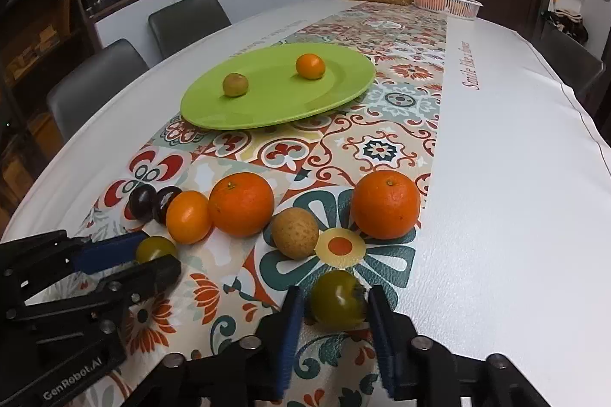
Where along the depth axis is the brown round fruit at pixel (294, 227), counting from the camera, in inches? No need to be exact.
5in
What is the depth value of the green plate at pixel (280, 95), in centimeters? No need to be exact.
25cm
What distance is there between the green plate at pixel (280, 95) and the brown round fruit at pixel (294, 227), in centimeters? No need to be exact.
18cm
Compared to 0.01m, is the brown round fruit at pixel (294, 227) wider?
yes
